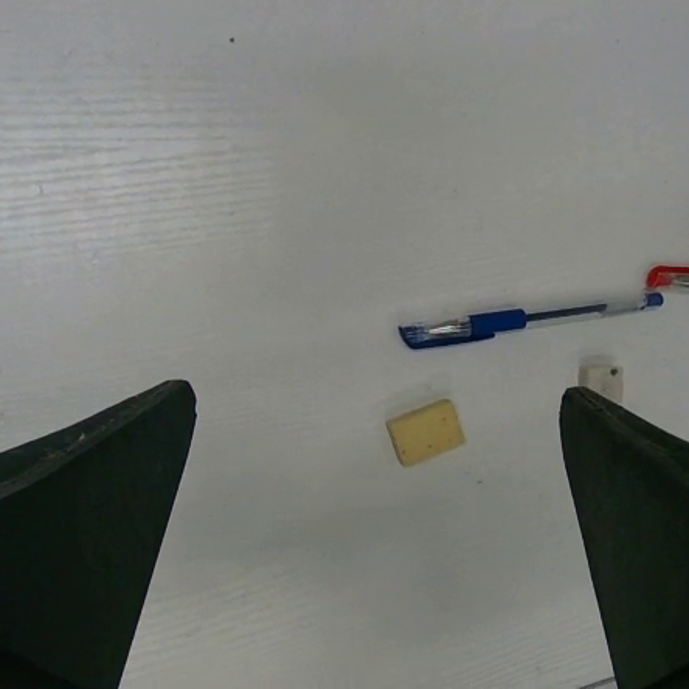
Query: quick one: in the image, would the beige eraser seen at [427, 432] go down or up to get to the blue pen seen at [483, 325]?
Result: up
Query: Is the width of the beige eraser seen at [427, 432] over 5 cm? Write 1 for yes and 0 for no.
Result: 0
